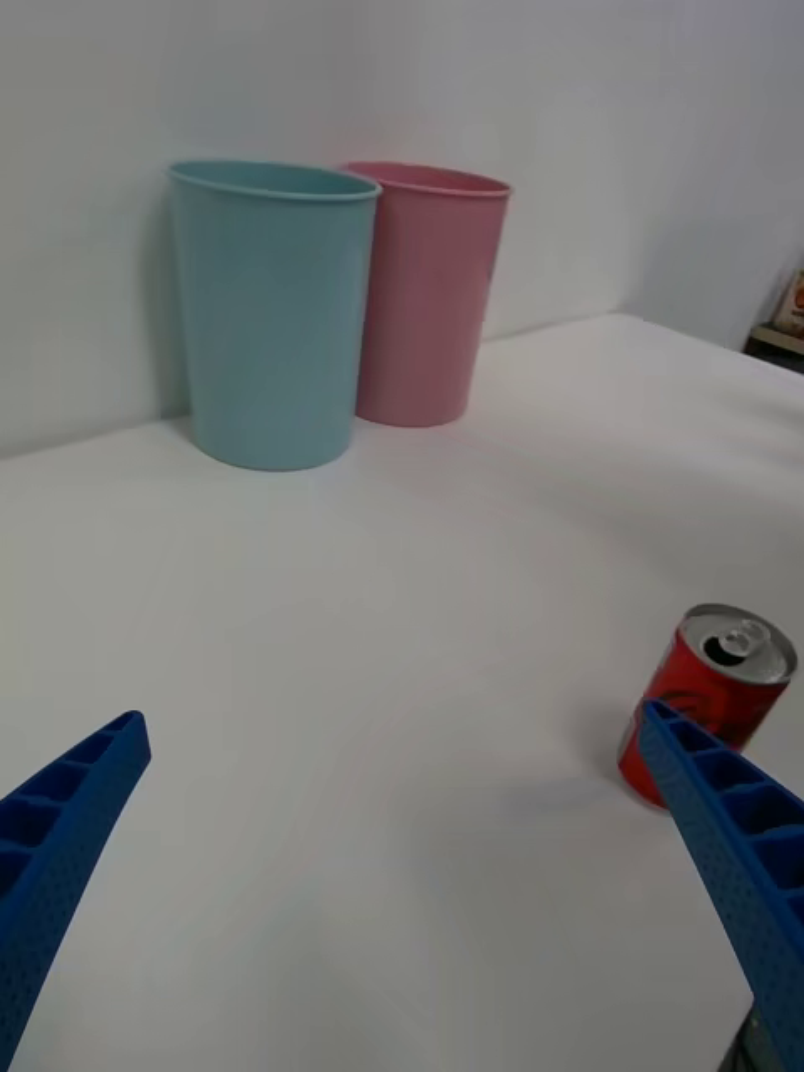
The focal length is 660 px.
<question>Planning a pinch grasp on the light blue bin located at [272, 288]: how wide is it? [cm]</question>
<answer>About 14.6cm.</answer>
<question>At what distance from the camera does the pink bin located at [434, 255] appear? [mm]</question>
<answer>It's about 578mm away.</answer>
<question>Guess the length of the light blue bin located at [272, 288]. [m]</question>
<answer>I'd say 0.264m.</answer>
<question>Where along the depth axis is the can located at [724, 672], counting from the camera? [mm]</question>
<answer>The depth is 285mm.</answer>
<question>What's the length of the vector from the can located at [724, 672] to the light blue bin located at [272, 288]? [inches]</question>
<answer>About 15.5in apart.</answer>
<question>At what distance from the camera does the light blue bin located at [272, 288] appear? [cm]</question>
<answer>Close to 48.7cm.</answer>
